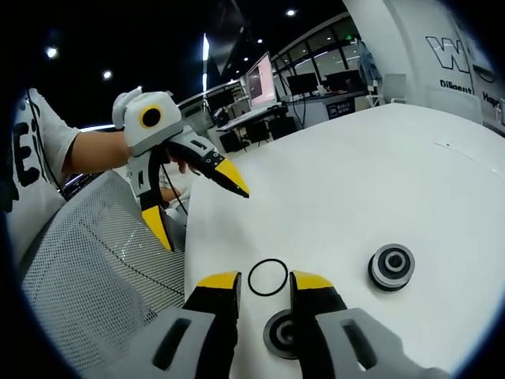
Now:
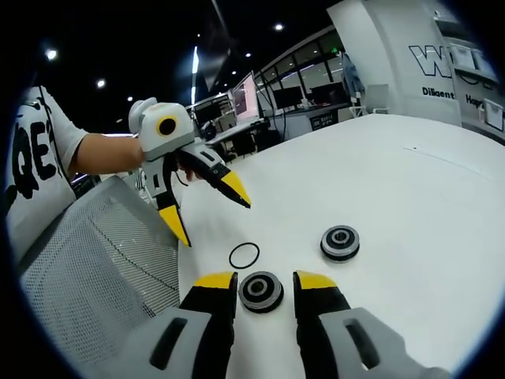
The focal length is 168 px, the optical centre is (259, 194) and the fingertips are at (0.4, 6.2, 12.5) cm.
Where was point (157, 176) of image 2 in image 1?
[142, 173]
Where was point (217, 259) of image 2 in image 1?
[227, 260]
